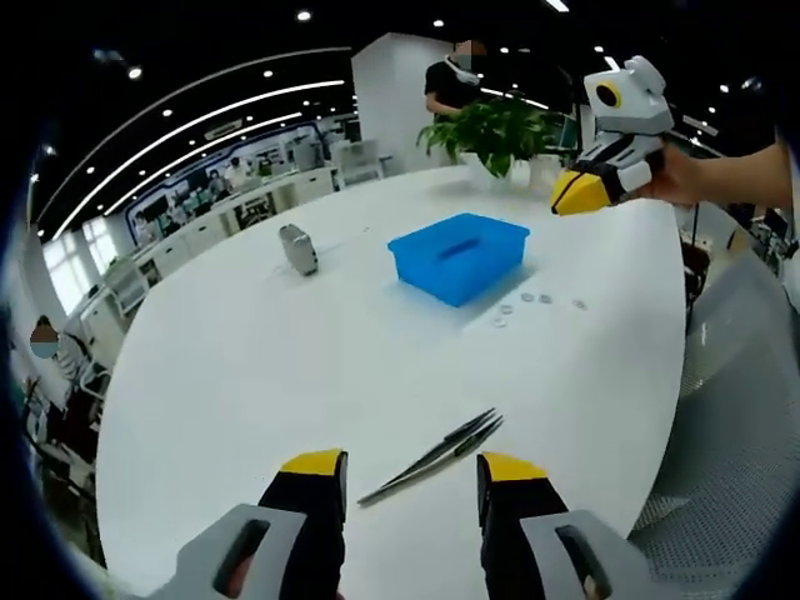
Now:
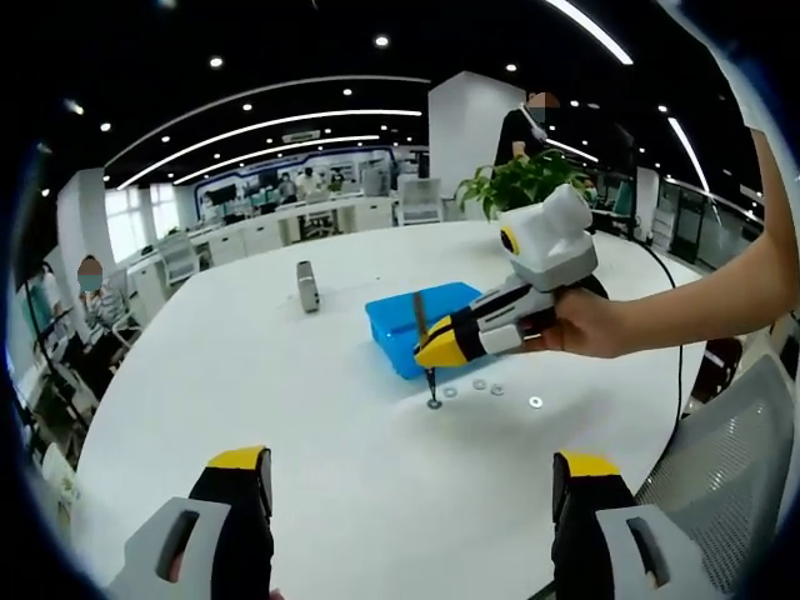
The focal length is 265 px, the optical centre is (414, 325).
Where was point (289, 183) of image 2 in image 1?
[218, 179]
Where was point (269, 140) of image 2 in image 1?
[192, 142]
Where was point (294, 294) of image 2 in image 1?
[282, 263]
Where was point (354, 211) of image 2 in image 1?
[293, 188]
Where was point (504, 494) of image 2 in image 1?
[602, 382]
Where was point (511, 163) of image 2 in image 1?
[467, 107]
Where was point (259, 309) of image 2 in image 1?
[245, 289]
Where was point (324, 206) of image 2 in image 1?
[259, 192]
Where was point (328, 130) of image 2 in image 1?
[249, 117]
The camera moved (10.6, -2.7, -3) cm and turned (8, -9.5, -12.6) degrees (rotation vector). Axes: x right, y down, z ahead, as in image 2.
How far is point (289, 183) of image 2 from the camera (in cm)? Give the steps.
Same point in image 1: (218, 179)
Lens distortion: too large to triangulate
Depth ≈ 435.2 cm
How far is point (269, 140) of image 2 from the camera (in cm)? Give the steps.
Same point in image 1: (192, 142)
Lens distortion: too large to triangulate
Depth ≈ 388.5 cm
